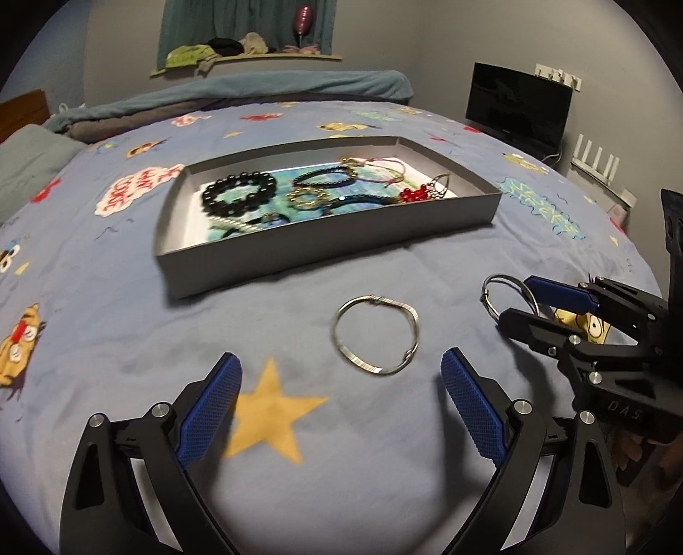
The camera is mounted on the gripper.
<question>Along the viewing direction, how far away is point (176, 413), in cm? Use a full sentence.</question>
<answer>From the lens, point (176, 413) is about 6.5 centimeters away.</answer>
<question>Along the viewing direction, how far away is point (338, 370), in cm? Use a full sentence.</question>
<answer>From the lens, point (338, 370) is about 12.2 centimeters away.</answer>
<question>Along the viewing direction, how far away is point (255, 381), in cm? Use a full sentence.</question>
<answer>From the lens, point (255, 381) is about 11.4 centimeters away.</answer>
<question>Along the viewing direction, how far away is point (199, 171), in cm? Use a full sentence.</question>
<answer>From the lens, point (199, 171) is about 25.8 centimeters away.</answer>
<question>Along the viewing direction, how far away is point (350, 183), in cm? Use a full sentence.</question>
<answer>From the lens, point (350, 183) is about 27.7 centimeters away.</answer>
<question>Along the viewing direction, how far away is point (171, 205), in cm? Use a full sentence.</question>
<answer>From the lens, point (171, 205) is about 19.3 centimeters away.</answer>
